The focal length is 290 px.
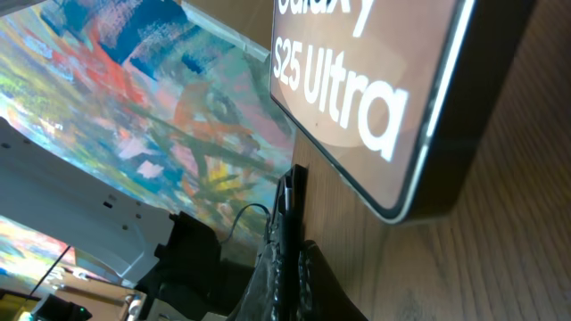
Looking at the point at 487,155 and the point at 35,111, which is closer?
the point at 487,155

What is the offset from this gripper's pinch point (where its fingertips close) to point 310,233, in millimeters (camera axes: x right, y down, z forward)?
(37, 61, 282)

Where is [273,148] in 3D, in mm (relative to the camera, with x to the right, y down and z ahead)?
(-34, -39, 1040)

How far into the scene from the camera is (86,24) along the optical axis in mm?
769

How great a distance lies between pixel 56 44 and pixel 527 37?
107.2 centimetres

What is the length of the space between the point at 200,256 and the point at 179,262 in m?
0.023

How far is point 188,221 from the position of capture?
33.2cm

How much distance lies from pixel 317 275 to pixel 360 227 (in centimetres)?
23.5

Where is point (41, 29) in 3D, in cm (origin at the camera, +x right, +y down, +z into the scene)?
(-67.6, -36.3, 80.4)

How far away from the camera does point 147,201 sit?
4.951ft

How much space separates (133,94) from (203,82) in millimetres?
266

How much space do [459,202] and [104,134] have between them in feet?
4.079

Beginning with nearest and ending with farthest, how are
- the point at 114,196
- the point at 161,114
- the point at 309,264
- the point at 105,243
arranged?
the point at 309,264 < the point at 105,243 < the point at 114,196 < the point at 161,114

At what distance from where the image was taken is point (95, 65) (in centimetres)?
87.3

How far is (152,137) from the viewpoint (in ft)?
3.621

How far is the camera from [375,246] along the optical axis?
26.3 cm

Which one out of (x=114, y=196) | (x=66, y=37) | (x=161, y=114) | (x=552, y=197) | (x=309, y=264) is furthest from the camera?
(x=161, y=114)

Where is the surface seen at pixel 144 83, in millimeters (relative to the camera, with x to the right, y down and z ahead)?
(-433, -237, 899)

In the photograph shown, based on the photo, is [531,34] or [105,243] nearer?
[531,34]

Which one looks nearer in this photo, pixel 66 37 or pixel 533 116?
pixel 533 116

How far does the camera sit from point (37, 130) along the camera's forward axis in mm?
1175

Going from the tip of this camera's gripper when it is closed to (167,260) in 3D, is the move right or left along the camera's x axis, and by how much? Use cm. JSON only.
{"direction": "left", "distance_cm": 12.0}

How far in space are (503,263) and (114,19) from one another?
91.5 centimetres

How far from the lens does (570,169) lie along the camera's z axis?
0.157m

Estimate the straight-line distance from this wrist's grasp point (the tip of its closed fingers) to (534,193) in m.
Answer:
0.164

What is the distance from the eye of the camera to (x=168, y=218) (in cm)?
31.6

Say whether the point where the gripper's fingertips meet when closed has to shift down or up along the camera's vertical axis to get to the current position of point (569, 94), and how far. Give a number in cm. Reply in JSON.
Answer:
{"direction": "up", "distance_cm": 7.4}
